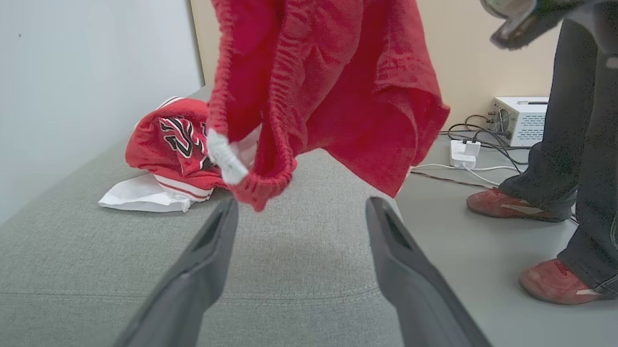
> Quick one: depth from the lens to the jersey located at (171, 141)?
0.373 m
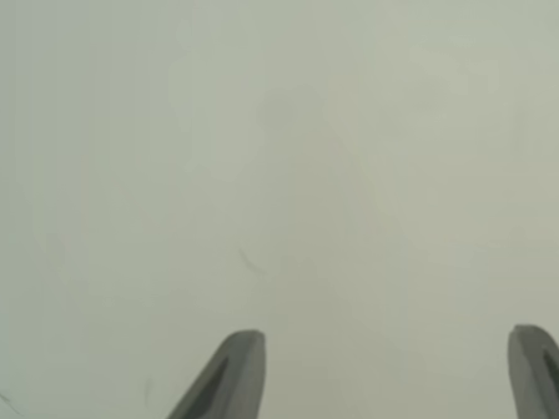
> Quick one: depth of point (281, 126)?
0.647 m
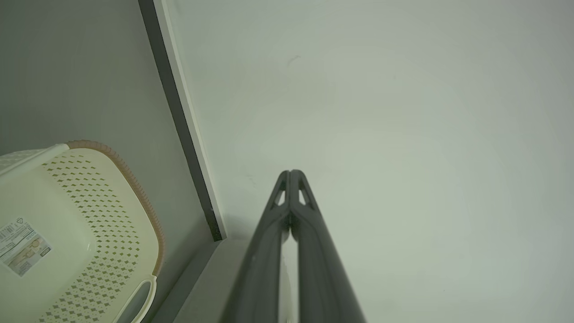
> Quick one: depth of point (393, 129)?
0.361 m
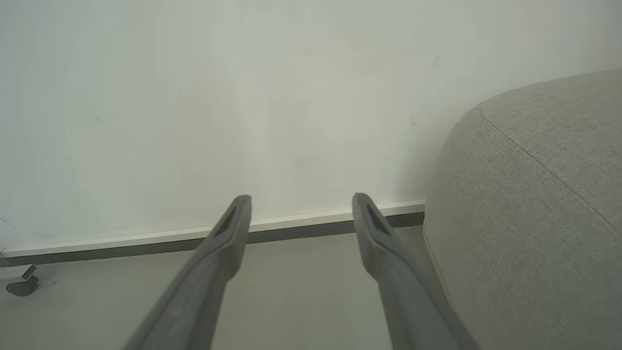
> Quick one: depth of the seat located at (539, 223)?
0.179 m
